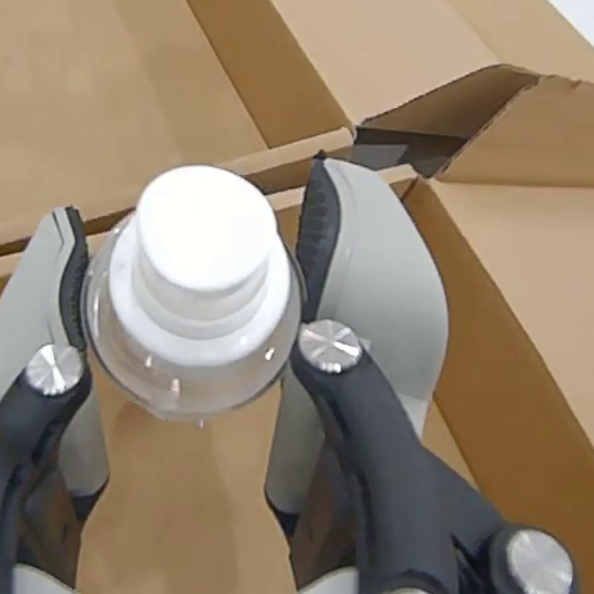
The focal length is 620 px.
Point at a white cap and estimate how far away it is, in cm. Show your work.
Pixel: (202, 266)
Edge pixels: (169, 172), (224, 366)
Size in the image = sqrt((224 - 169)^2 + (366 - 172)^2) = 202 px
Actual size ≈ 3.2 cm
Depth = focal length * actual size / size in the image = 620 * 3.2 / 202 = 9.8 cm
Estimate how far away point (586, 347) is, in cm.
22.7
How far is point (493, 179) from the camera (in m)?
0.264
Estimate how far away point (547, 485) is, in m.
0.215
